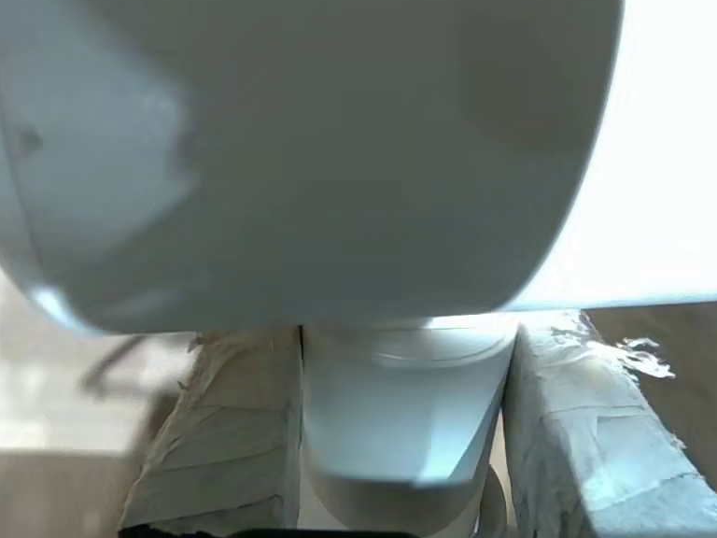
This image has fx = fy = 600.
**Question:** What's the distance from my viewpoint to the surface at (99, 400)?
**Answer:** 33.9 cm

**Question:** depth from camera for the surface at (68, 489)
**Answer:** 33.6 cm

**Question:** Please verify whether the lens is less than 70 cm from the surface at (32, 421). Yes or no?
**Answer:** yes

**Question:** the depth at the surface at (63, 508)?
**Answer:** 33.6 cm

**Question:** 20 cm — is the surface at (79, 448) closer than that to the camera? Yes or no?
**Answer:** no

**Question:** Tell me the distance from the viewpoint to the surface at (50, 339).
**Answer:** 32.7 cm

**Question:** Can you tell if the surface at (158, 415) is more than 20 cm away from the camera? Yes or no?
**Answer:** yes

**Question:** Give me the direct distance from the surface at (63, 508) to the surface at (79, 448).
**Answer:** 3.5 cm

